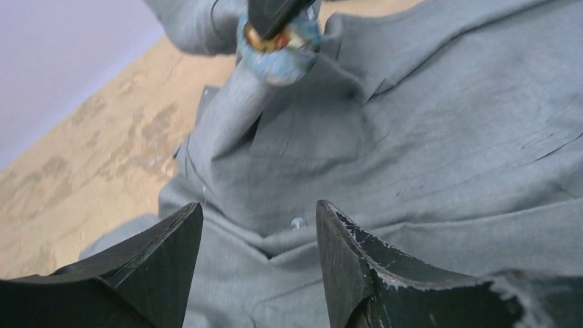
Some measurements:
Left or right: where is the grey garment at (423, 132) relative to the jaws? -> right
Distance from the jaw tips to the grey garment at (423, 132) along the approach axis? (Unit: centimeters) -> 9.6
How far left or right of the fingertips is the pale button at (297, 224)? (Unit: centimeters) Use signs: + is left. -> -2.4
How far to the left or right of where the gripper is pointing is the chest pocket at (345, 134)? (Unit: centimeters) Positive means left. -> -6.4
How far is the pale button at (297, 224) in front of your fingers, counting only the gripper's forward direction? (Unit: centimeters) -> 3.6
